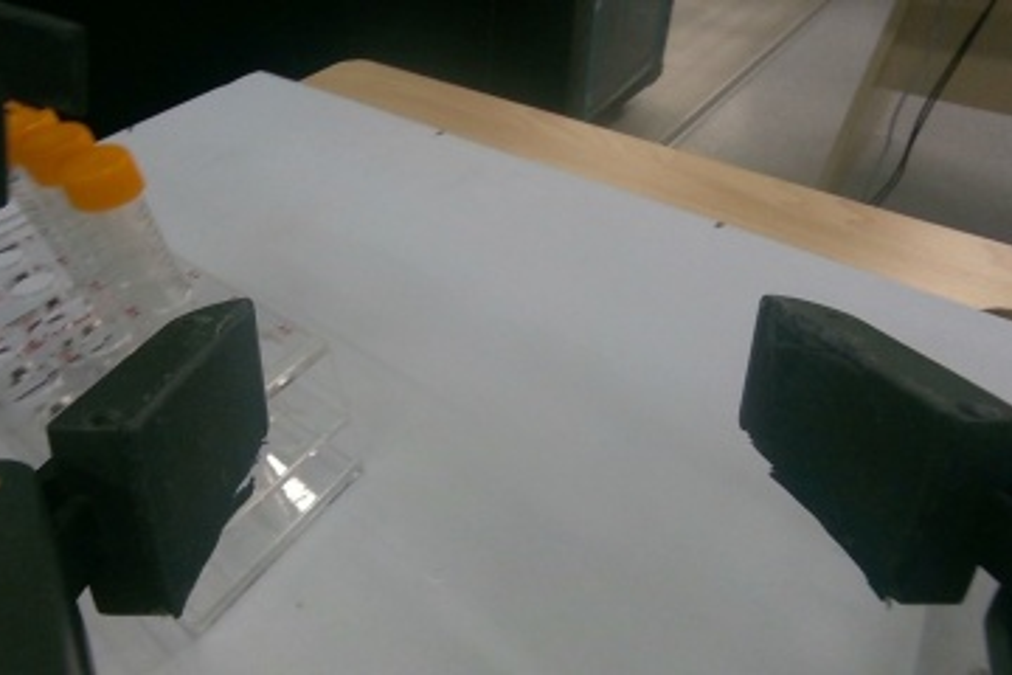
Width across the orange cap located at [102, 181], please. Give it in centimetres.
2.0 cm
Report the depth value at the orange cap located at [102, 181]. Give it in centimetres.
16.9 cm
